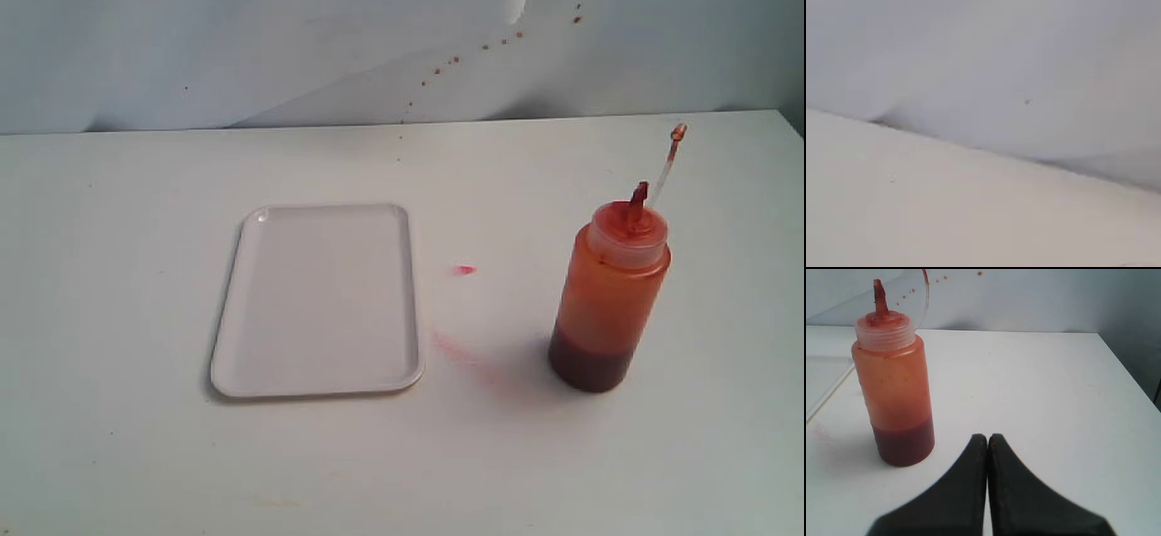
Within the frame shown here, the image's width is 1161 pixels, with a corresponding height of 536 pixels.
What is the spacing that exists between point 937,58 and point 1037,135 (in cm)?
13.0

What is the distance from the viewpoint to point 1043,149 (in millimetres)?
668

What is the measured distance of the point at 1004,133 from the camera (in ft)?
2.16

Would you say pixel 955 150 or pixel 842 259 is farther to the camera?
pixel 955 150

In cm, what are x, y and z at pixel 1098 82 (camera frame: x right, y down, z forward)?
(11.3, -5.0, 62.6)

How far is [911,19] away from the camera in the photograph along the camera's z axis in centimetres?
59.4

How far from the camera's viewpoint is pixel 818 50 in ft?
2.01

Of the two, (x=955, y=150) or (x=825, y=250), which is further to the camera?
(x=955, y=150)

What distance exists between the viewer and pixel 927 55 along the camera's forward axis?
0.61 m

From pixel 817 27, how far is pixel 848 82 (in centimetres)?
5.9

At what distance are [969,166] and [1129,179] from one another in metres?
0.18

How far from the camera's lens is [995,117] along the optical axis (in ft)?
2.13

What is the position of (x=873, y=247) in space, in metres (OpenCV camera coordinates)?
(-0.083, 0.087, 0.487)

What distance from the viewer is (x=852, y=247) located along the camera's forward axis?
0.48 metres

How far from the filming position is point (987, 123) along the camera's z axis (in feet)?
2.14

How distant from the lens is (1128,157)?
0.67m

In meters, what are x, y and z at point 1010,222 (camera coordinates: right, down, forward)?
(0.024, 0.079, 0.565)

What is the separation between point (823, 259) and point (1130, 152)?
0.35 m

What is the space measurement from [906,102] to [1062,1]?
18.2cm

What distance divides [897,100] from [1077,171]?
0.21 m
